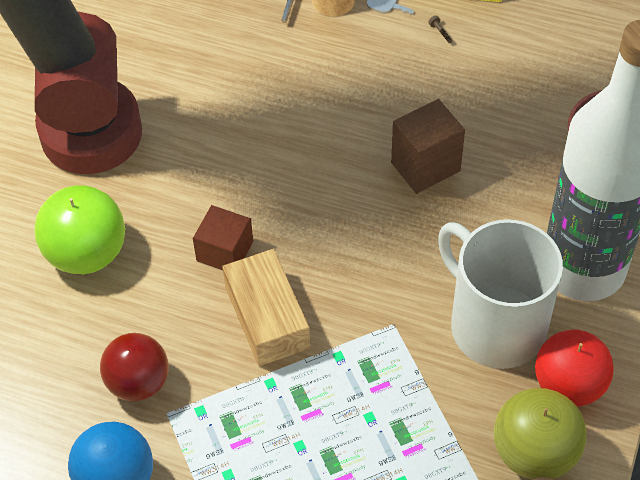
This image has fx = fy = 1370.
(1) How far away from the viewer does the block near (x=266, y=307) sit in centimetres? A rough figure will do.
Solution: About 116 centimeters.
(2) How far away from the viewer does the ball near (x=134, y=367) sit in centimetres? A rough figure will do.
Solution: About 111 centimeters.
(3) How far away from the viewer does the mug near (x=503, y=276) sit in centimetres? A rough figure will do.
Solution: About 119 centimeters.
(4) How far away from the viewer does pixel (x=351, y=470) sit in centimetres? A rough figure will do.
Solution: About 111 centimeters.
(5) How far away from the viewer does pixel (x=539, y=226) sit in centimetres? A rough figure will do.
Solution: About 124 centimeters.
